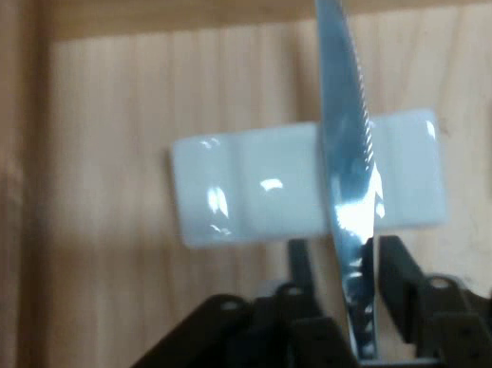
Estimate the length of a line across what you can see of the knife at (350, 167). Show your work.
True span ≈ 1.8 cm
Opposite edges: (322, 170), (375, 165)
Apparent span = √((375 − 322)² + (170 − 165)²) = 53 px
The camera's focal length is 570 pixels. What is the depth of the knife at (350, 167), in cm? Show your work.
Distance = focal length × true span / apparent span = 570 × 1.8 / 53 = 19.4 cm
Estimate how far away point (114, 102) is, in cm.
24.8
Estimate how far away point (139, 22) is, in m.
0.239
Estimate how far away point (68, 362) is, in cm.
23.7
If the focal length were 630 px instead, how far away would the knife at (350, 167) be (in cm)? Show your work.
Distance = focal length × true span / apparent span = 630 × 1.8 / 53 = 21.4 cm
